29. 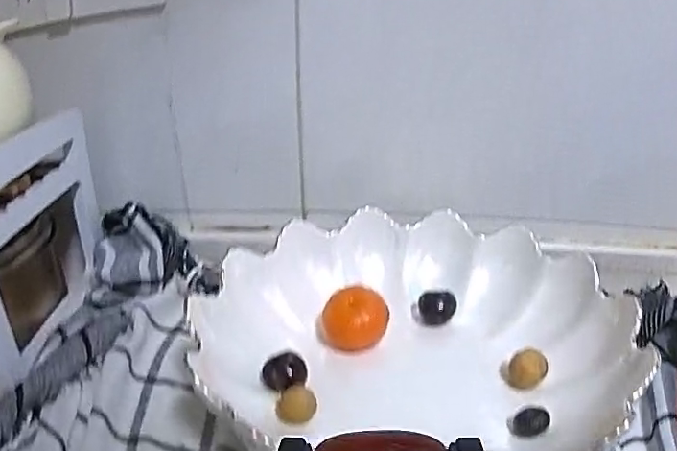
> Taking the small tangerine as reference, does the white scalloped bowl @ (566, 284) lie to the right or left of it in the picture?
right
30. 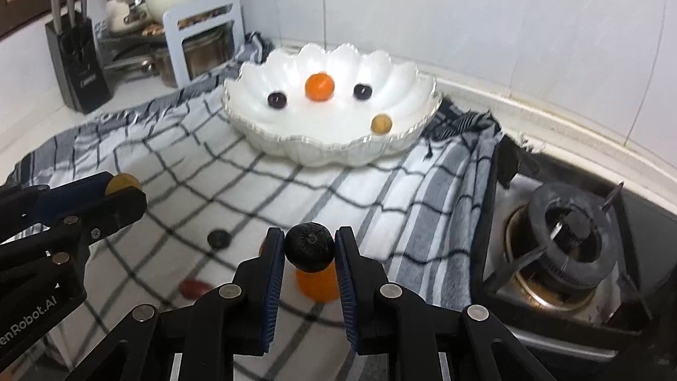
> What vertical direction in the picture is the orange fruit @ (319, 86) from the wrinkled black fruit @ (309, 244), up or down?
up
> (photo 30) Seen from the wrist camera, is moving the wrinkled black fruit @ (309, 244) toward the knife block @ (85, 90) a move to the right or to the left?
left
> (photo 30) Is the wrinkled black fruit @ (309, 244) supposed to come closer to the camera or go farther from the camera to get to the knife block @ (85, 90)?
farther
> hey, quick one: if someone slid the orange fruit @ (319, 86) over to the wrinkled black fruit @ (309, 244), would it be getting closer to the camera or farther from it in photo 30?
closer
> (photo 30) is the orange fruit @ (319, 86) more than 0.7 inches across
yes
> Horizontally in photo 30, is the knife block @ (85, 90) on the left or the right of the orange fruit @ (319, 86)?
left
